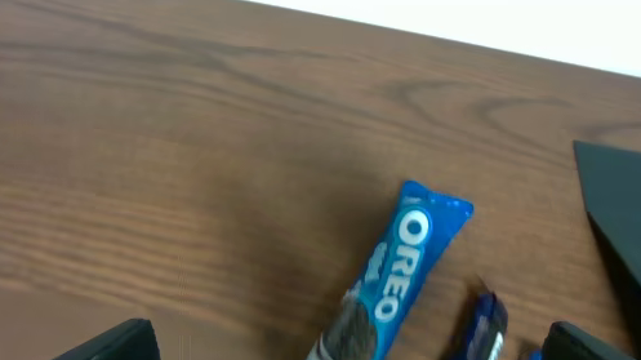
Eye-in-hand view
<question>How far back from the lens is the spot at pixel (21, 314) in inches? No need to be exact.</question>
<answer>11 inches</answer>
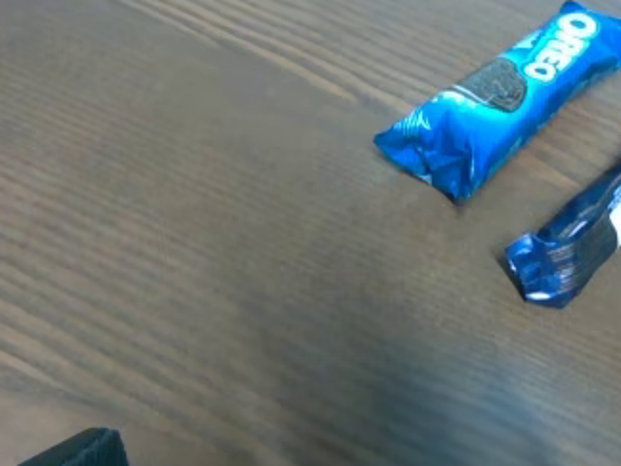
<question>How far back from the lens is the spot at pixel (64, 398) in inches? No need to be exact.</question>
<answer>8 inches</answer>
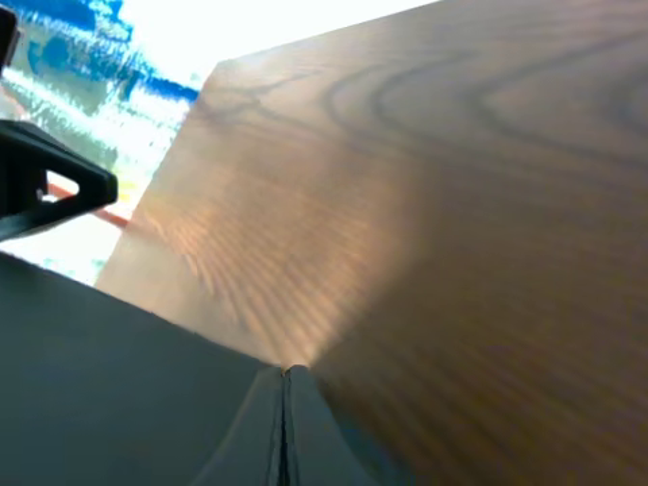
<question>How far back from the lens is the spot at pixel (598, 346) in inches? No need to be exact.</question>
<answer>8 inches</answer>
